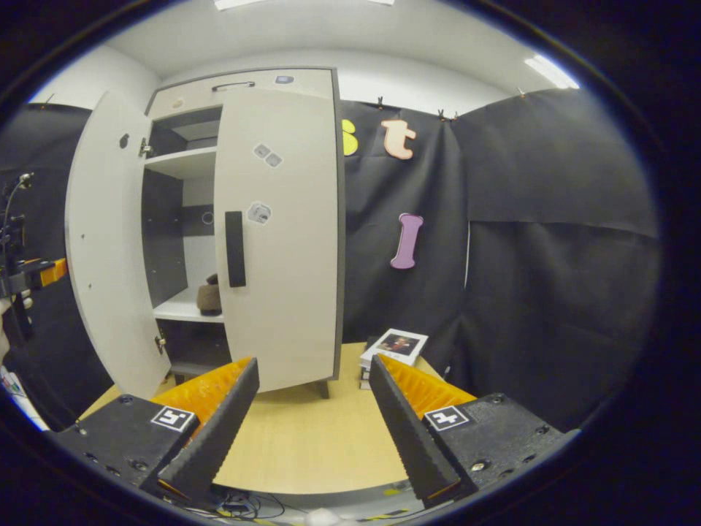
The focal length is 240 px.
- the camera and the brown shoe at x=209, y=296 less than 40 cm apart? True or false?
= False.
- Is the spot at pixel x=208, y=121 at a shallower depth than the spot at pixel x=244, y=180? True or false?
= False.
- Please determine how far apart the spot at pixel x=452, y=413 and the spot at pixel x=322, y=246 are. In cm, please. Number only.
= 44.3
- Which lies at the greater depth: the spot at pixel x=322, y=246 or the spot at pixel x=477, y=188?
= spot at pixel x=477, y=188
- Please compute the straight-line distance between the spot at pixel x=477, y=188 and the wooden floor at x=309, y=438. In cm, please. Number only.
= 135.2
